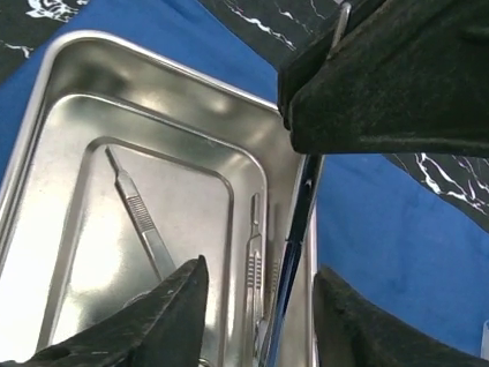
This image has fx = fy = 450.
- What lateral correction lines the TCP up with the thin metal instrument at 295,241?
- right: 0.4 inches
